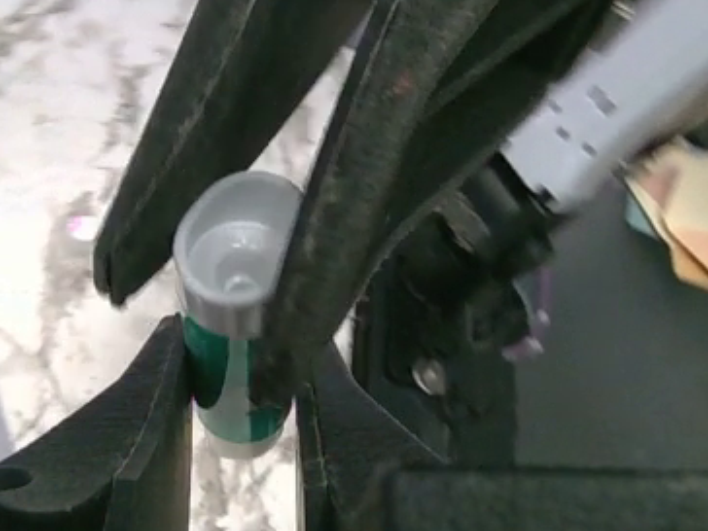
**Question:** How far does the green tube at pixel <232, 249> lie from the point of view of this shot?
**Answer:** 100 millimetres

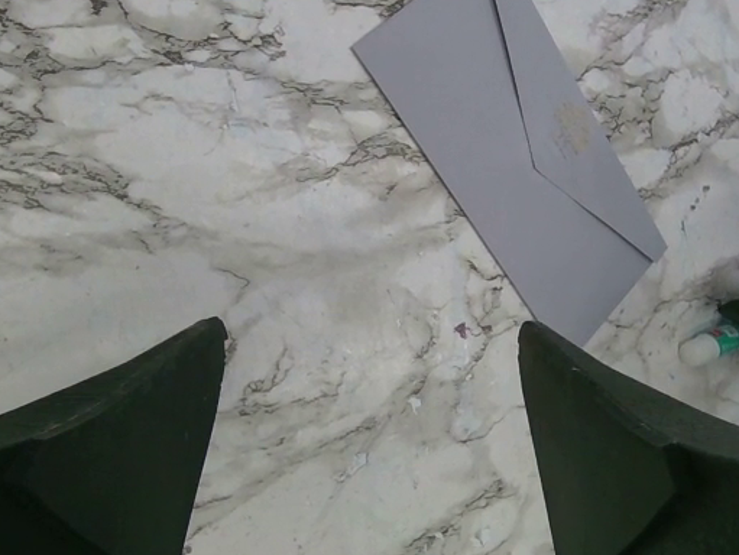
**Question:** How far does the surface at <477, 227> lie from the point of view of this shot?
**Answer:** 305 millimetres

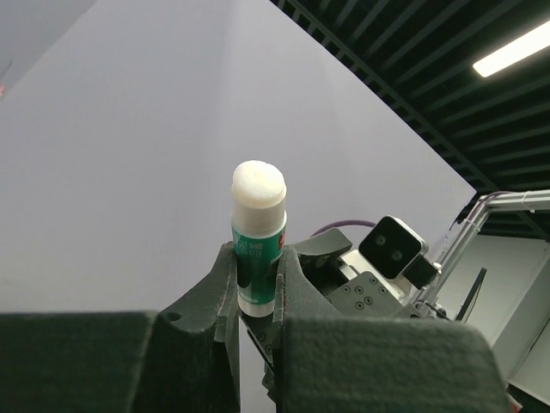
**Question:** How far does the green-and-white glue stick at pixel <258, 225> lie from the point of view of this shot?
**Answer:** 114 millimetres

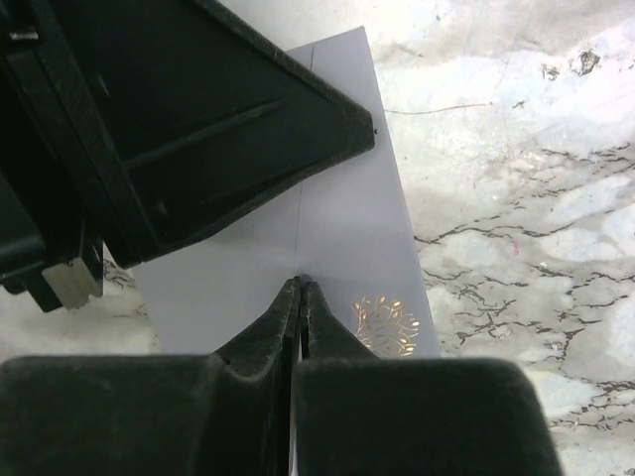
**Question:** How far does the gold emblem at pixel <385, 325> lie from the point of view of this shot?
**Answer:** 156 millimetres

